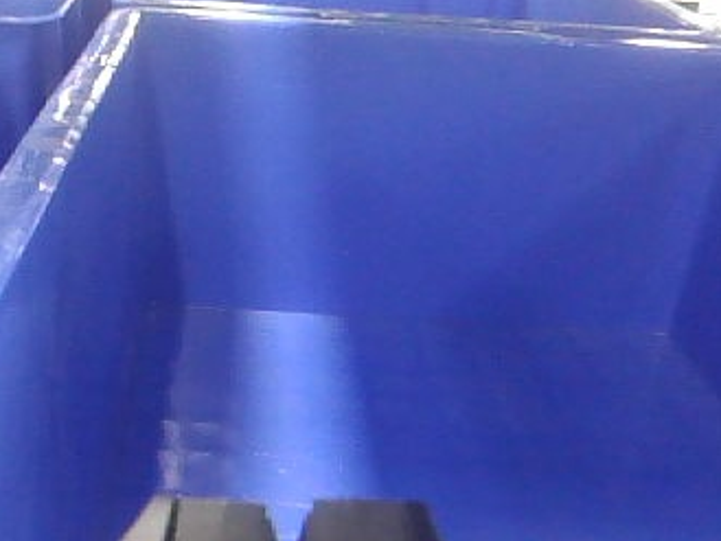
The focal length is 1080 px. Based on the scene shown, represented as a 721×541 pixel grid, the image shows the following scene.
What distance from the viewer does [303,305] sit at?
2.064ft

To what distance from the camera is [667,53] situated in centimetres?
59.9

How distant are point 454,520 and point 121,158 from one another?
0.698 feet

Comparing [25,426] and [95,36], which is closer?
[25,426]

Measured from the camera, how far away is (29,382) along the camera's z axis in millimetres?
274

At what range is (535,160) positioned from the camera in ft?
2.00

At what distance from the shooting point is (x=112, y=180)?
0.43 meters

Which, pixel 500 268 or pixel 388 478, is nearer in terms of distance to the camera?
pixel 388 478

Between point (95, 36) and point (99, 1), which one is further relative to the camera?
point (99, 1)

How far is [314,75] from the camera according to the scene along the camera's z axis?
58.3cm

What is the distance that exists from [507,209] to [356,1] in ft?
1.64

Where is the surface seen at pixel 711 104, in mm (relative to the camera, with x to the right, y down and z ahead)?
(186, -88, 608)

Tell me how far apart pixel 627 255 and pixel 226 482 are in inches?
11.28

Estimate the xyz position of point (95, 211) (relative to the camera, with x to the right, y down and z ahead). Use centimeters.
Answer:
(-9.7, -2.2, 39.1)

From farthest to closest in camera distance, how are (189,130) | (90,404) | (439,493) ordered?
(189,130)
(439,493)
(90,404)

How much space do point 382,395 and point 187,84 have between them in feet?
0.64

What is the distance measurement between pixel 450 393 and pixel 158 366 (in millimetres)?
152

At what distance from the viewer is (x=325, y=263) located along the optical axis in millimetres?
621

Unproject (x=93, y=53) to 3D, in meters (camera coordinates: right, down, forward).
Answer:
(-0.116, -0.095, 0.468)

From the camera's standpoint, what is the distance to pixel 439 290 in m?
0.63

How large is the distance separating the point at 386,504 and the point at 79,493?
0.894ft

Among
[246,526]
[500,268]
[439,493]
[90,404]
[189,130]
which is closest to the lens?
[246,526]

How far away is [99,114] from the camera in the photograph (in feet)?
1.31
